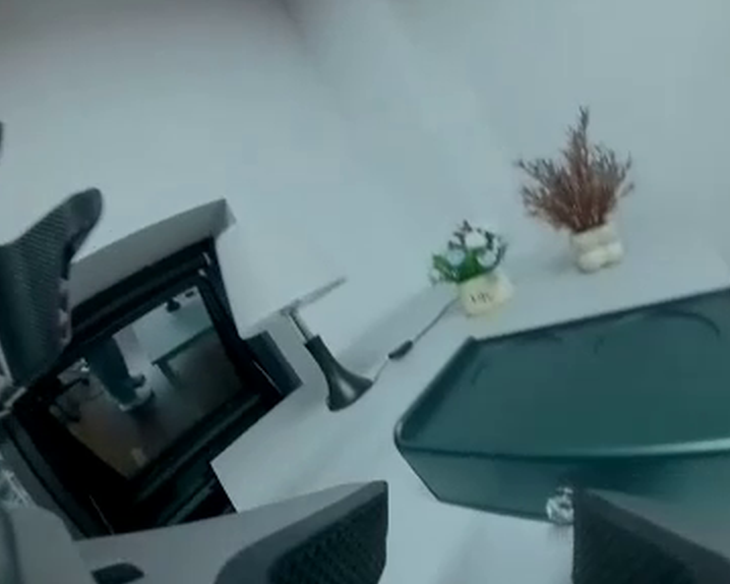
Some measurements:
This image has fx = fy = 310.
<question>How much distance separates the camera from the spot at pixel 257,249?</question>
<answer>Approximately 51.4 centimetres</answer>
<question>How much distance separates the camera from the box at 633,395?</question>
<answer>Approximately 10.6 centimetres</answer>
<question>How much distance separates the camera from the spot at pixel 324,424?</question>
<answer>Approximately 52.7 centimetres</answer>
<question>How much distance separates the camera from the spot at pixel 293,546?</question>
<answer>Approximately 5.4 centimetres</answer>
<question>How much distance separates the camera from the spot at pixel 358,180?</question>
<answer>Approximately 124.2 centimetres</answer>
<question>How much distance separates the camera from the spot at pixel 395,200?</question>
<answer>Approximately 126.4 centimetres</answer>
